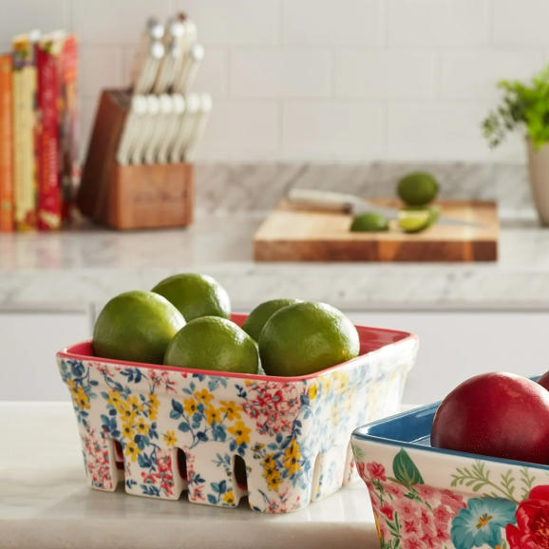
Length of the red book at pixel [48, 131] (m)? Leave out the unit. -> 0.21
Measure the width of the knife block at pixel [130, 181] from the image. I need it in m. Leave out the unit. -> 0.12
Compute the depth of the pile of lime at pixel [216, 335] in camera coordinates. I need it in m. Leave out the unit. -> 1.31
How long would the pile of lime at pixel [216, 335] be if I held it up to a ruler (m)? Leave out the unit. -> 0.17
